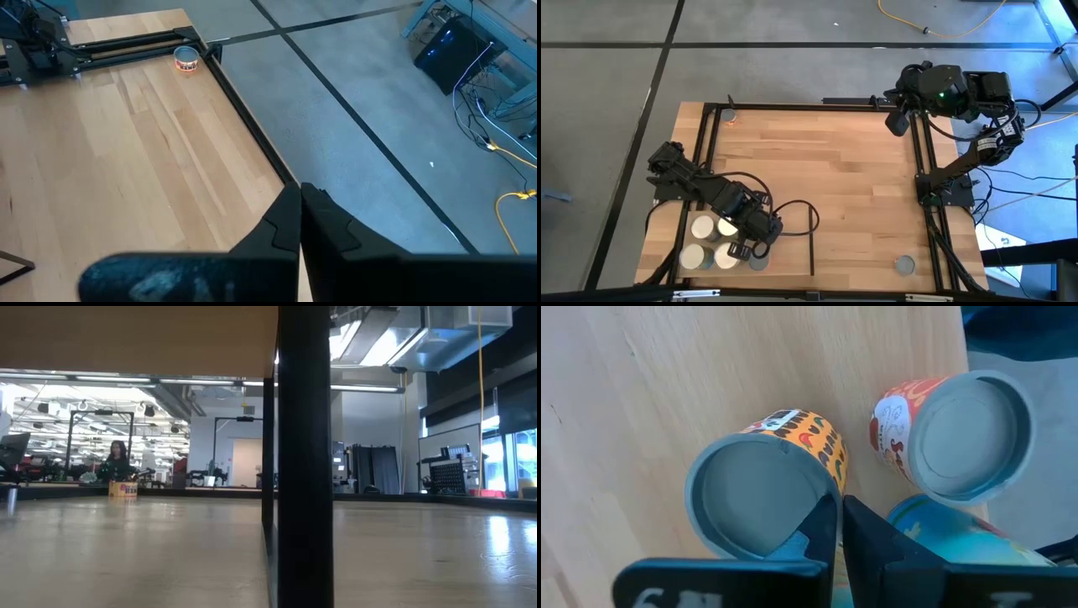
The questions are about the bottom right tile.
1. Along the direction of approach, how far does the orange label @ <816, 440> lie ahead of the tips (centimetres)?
about 1.3 centimetres
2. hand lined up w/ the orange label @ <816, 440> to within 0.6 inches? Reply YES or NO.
NO
